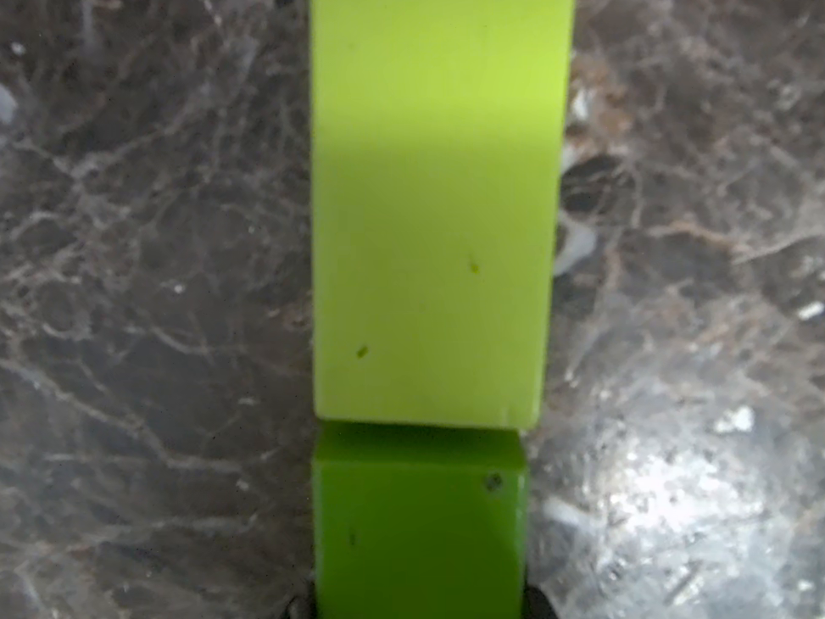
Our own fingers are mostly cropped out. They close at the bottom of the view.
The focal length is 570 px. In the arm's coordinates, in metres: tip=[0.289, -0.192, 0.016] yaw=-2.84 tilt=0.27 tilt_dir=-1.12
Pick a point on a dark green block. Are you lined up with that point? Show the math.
Dark green block: pixel (416, 503)
Where the gripper would land: (405, 614)
Error right in the image ≈ 0.002 m
Error up in the image ≈ 0.027 m
Image right, in the arm's axes = (cos(yaw), sin(yaw)) = (cos(-2.84), sin(-2.84)) = (-0.955, -0.297)
Image up, in the arm's axes = (-sin(yaw), cos(yaw)) = (0.297, -0.955)
Move = error right × image right + error up × image up = 0.002 × (-0.955, -0.297) + 0.027 × (0.297, -0.955) = (0.006, -0.026) m
New position = tip + move = (0.289, -0.192) + (0.006, -0.026) = (0.295, -0.218) m
Length of the move = √(0.006² + (-0.026)²) = 0.027 m
Lined up (within 0.02 m)? 0.027 ≥ 0.02, so no
